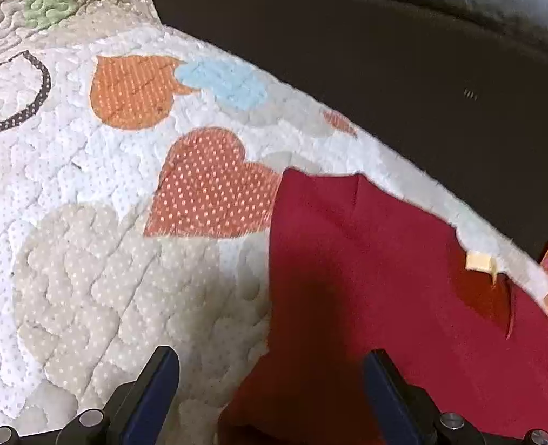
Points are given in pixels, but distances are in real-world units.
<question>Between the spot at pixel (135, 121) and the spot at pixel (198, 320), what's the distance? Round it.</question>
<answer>15 cm</answer>
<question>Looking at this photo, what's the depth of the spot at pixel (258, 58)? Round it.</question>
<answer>35 cm</answer>
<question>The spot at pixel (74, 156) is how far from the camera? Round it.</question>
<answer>18 cm</answer>
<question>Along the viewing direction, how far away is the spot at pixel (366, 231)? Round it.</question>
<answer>21 cm</answer>
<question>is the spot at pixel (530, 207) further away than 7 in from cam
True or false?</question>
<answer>True</answer>
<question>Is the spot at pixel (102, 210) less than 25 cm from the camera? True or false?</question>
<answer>True</answer>
